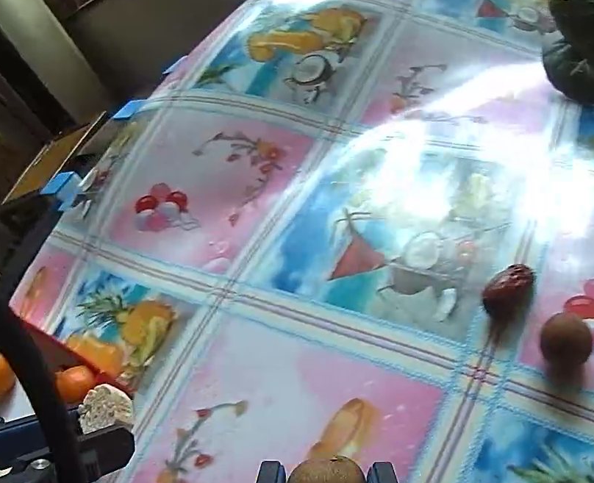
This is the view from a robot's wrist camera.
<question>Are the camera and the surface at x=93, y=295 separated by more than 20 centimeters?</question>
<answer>Yep</answer>
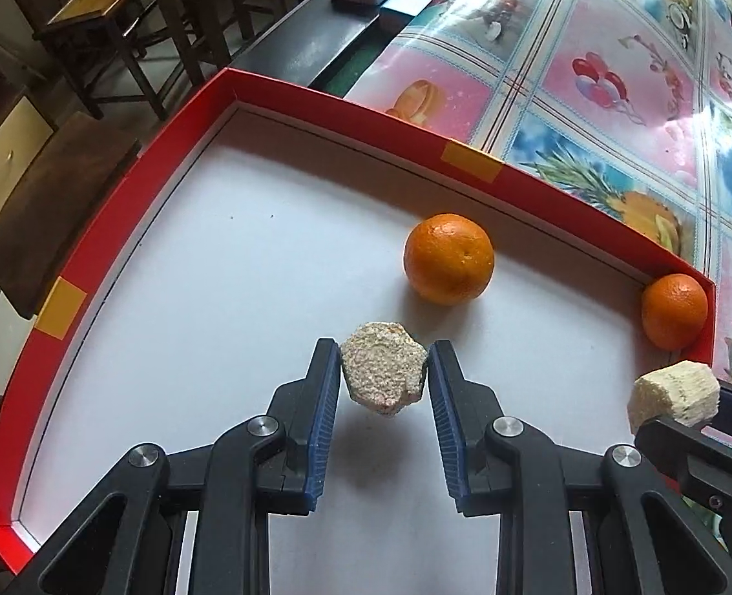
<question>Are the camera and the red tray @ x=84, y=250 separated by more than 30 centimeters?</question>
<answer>Nope</answer>
